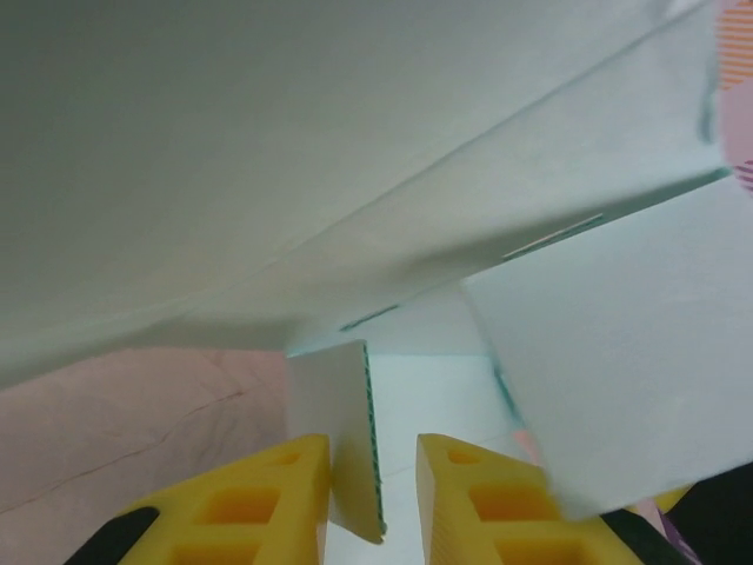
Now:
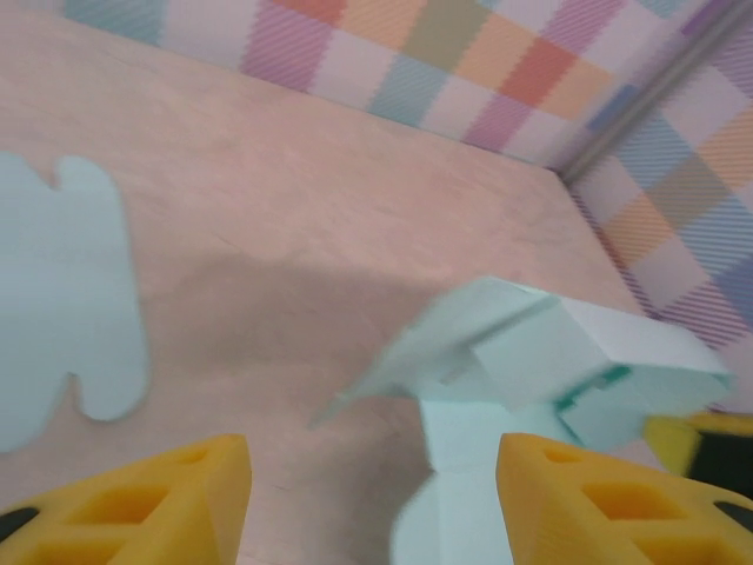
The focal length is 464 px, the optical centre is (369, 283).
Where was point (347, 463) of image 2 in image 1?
[131, 453]
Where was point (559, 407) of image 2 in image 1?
[496, 366]
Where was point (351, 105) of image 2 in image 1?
out of view
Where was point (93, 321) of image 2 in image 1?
out of view
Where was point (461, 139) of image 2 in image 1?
out of view
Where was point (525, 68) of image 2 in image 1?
out of view
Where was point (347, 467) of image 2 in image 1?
[129, 462]
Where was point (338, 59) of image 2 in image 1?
out of view
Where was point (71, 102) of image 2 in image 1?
out of view
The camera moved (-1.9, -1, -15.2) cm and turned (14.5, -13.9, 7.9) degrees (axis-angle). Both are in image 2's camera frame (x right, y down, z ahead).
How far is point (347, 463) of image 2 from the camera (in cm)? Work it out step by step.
Match in image 1: (131, 453)
Lens distortion: small
Without the rotation = (131, 453) rotated by (-14.5, 13.9, -7.9) degrees = (271, 607)
Disparity in y = 607 - 463 = 144 px
Pixels from centre = 607 - 283 = 324 px
Depth = (focal length * move down - pixels from centre * move ahead) / disparity = (464 * (-1) - 324 * (-15.2)) / 144 = (-464 - (-4924.8)) / 144 = 4460.8 / 144 = 31.0 cm
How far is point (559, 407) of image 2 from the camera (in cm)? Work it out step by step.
Match in image 1: (496, 366)
Lens distortion: small
Without the rotation = (496, 366) rotated by (-14.5, 13.9, -7.9) degrees = (668, 482)
Disparity in x = 668 - 559 = 109 px
Pixels from centre = 668 - 369 = 299 px
Depth = (focal length * move right - pixels from centre * move ahead) / disparity = (464 * (-1.9) - 299 * (-15.2)) / 109 = (-881.6 - (-4544.8)) / 109 = 3663.2 / 109 = 33.6 cm
